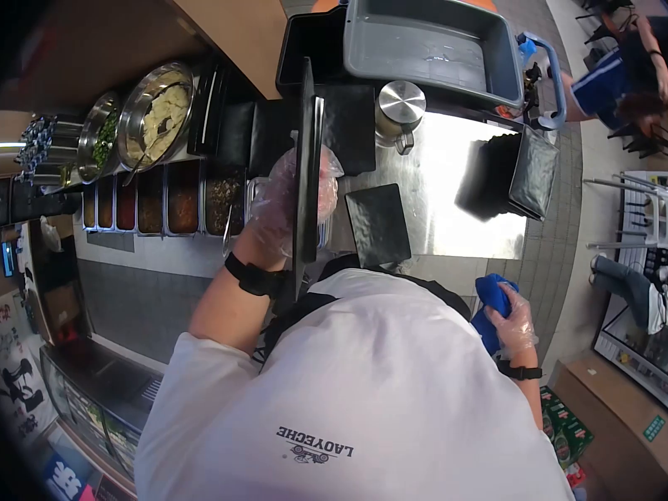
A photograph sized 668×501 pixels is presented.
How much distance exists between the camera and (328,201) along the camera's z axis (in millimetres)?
278

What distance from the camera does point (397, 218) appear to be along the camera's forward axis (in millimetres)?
626

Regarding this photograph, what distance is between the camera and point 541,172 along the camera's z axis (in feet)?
1.478

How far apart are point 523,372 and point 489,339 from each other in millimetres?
111

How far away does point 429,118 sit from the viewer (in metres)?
1.373

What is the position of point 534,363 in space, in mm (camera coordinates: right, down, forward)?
(377, 223, 344)

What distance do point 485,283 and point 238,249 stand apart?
18.70 inches

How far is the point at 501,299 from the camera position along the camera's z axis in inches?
17.03

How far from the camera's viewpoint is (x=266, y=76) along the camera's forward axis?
0.640m

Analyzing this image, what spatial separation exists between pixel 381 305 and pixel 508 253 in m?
0.538

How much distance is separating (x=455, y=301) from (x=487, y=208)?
40.4 cm

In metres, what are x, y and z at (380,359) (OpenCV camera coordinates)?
(0.047, 0.115, 0.249)

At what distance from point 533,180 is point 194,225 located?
99.7cm

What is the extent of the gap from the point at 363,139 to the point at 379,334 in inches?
14.51

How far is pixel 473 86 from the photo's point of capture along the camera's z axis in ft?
1.936

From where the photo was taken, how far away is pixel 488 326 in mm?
442

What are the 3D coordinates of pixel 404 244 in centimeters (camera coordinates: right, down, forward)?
(17.7, -1.5, 63.7)

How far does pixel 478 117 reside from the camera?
2.404 ft
